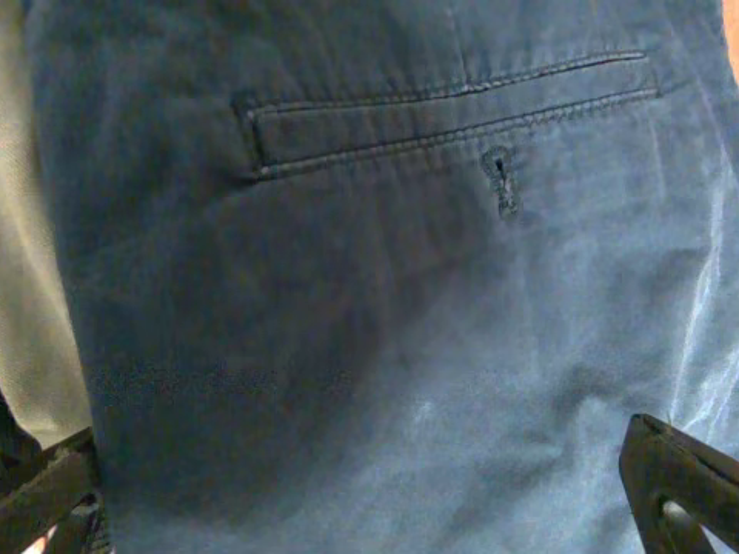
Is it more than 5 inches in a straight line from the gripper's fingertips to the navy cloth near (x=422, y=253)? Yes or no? No.
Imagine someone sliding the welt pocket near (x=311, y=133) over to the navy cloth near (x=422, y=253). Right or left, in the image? Right.
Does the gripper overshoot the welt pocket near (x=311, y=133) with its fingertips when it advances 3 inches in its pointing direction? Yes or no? Yes.
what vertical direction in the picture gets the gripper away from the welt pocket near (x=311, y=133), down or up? Down.
